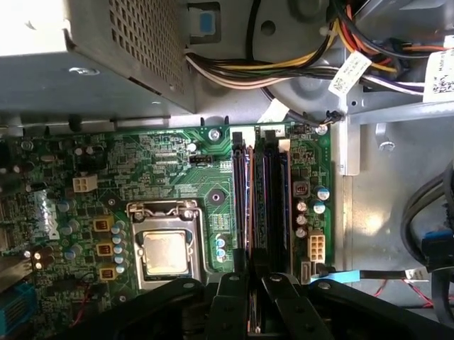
### For the square silver processor at (164, 247), is its width over 6 centimeters? Write 1 for yes and 0 for no.
0

### What's the camera's distance to the square silver processor at (164, 247) in cm? Leave out the unit.
19.9

